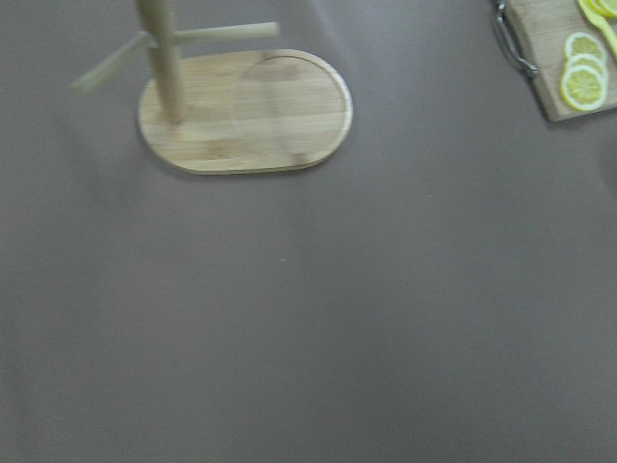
In camera coordinates, the spot at pixel <95, 430> has a depth of 375 mm.
The camera is separated from the spot at pixel <26, 166> by 420 mm.
The spot at pixel <78, 185> and the spot at pixel <415, 128> differ in depth, and the closer of them is the spot at pixel <78, 185>.
The spot at pixel <276, 122> has a depth from the camera of 469 mm.
In camera coordinates, the spot at pixel <574, 80> has a depth of 527 mm.
In camera coordinates, the spot at pixel <379, 180> has a depth of 480 mm.
